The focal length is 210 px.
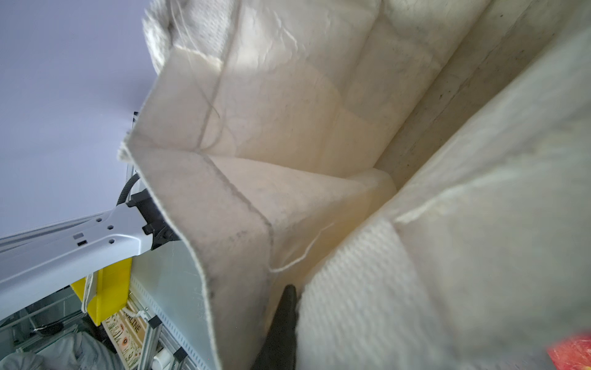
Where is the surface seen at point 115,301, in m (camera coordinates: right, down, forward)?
(-0.608, 0.382, 0.687)

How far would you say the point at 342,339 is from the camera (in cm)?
6.0

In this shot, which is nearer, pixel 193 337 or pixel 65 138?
pixel 65 138

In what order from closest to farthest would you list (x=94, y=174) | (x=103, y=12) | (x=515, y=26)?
1. (x=515, y=26)
2. (x=103, y=12)
3. (x=94, y=174)

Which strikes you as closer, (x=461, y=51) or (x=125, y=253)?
(x=461, y=51)

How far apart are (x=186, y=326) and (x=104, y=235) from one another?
460 mm

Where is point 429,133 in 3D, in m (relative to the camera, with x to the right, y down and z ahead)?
(0.164, -0.052, 0.259)

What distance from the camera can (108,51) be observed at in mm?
410

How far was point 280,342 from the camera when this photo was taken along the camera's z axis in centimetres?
6.2

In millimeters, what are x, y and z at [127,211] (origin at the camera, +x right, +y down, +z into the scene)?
(-232, 42, 281)

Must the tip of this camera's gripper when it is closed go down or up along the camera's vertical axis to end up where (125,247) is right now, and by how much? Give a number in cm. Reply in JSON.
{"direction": "down", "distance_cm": 3.5}

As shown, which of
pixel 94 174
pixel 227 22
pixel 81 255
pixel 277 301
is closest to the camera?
pixel 277 301

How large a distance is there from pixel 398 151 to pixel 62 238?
421mm

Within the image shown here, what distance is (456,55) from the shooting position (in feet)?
0.775

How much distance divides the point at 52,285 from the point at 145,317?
0.594 m

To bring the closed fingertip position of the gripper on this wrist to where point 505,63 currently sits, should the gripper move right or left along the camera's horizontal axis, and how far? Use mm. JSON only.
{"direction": "right", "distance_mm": 220}

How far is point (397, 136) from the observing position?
27.6 cm

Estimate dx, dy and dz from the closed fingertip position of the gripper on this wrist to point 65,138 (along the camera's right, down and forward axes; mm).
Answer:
(-480, -126, 332)

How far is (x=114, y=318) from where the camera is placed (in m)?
0.869

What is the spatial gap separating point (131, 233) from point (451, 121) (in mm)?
422

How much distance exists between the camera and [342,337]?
0.198 feet

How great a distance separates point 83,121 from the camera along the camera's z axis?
0.436 metres

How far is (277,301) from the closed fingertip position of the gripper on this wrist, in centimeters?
1.0

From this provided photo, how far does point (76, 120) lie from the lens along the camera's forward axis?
425 millimetres

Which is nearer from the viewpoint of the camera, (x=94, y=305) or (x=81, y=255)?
(x=81, y=255)

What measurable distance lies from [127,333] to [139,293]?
12.39 inches

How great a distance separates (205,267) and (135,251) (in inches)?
11.26
